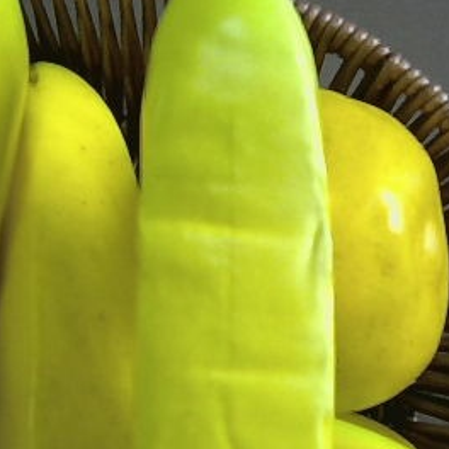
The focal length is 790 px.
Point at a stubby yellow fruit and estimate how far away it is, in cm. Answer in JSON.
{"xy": [390, 249], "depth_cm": 16.9}
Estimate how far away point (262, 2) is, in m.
0.14
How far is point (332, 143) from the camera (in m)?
0.17
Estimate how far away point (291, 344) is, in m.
0.13
